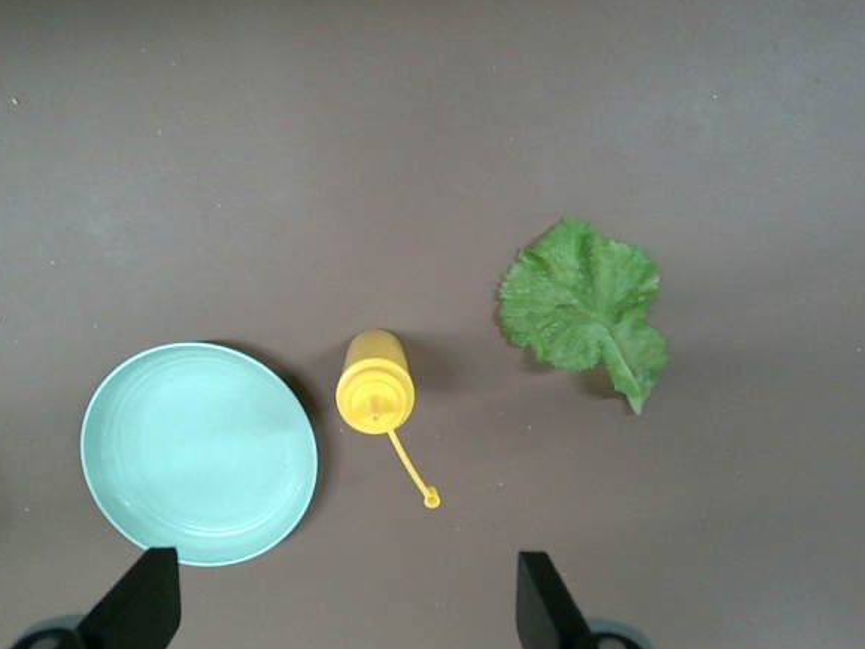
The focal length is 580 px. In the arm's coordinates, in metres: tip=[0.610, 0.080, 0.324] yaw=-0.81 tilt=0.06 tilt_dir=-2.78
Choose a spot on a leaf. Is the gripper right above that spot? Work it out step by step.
Leaf: pixel (577, 291)
Going straight down, the gripper lands at: (377, 404)
Offset right in the picture ≈ 0.156 m
Offset up in the picture ≈ 0.055 m
Picture right, in the arm's axes = (cos(yaw), sin(yaw)) = (cos(-0.81), sin(-0.81)) = (0.689, -0.724)
Picture up, in the arm's axes = (-sin(yaw), cos(yaw)) = (0.724, 0.689)
Move = offset right × picture right + offset up × picture up = 0.156 × (0.689, -0.724) + 0.055 × (0.724, 0.689) = (0.147, -0.075) m
Goal = tip + move = (0.610, 0.080) + (0.147, -0.075) = (0.757, 0.005) m
Distance to move = √(0.147² + (-0.075)²) = 0.165 m
Lined up (within 0.02 m)? 0.165 ≥ 0.02, so no
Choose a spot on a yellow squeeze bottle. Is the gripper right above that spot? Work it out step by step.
Yellow squeeze bottle: pixel (376, 388)
Going straight down, the gripper lands at: (377, 404)
Offset right in the picture ≈ -0.001 m
Offset up in the picture ≈ 0.009 m
Picture right, in the arm's axes = (cos(yaw), sin(yaw)) = (cos(-0.81), sin(-0.81)) = (0.689, -0.724)
Picture up, in the arm's axes = (-sin(yaw), cos(yaw)) = (0.724, 0.689)
Move = offset right × picture right + offset up × picture up = -0.001 × (0.689, -0.724) + 0.009 × (0.724, 0.689) = (0.006, 0.007) m
Goal = tip + move = (0.610, 0.080) + (0.006, 0.007) = (0.616, 0.087) m
Distance to move = √(0.006² + 0.007²) = 0.009 m
Lined up (within 0.02 m)? 0.009 < 0.02, so yes
